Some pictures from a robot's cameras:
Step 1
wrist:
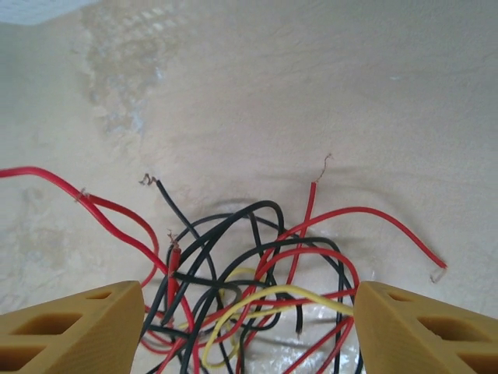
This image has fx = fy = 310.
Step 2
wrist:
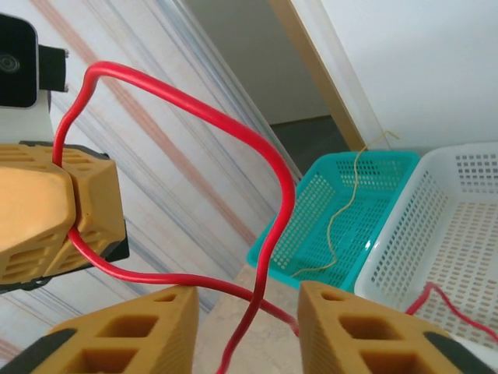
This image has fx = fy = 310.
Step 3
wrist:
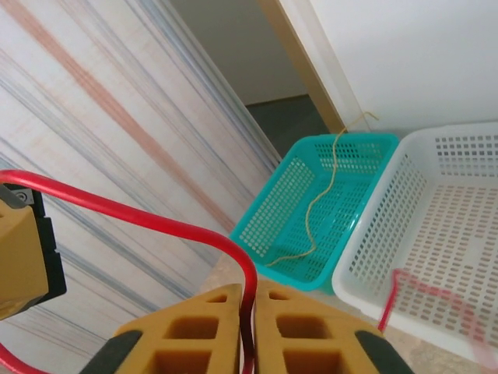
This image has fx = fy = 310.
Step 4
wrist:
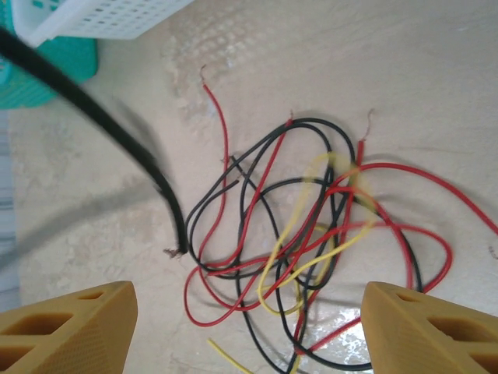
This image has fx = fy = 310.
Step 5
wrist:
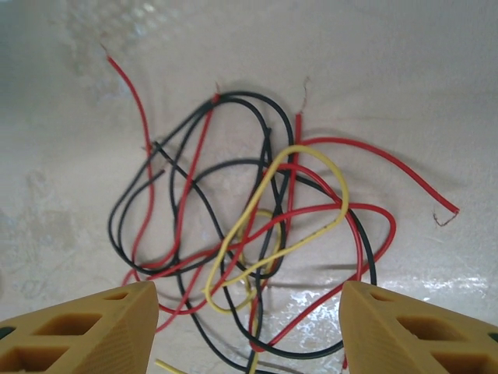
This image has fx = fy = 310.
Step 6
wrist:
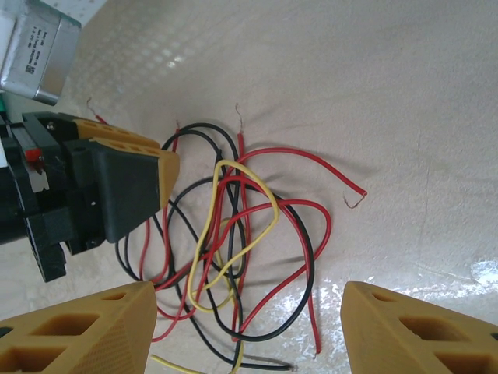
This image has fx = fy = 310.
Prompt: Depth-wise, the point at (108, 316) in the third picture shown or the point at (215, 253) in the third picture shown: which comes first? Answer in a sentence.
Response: The point at (108, 316) in the third picture shown is closer to the camera.

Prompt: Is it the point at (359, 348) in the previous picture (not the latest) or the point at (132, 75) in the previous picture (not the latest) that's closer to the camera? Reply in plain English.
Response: The point at (359, 348) in the previous picture (not the latest), by the look of it.

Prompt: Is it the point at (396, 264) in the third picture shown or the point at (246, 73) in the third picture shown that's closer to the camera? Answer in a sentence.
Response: The point at (396, 264) in the third picture shown is the nearer one.

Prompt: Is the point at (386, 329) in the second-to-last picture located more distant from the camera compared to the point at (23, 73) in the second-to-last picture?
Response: no

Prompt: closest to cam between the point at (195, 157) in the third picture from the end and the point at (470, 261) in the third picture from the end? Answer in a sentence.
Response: The point at (470, 261) in the third picture from the end is closer to the camera.

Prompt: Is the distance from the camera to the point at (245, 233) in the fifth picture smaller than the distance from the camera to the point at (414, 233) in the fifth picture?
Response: no

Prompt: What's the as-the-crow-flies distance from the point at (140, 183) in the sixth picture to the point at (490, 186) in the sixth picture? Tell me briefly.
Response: I'd say 19.0 cm.

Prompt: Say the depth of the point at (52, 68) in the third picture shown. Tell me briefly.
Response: It's about 60.3 cm away.

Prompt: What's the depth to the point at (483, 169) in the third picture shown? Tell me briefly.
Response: Somewhere near 51.4 cm.

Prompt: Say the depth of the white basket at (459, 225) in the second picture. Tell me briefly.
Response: Its depth is about 54.9 cm.

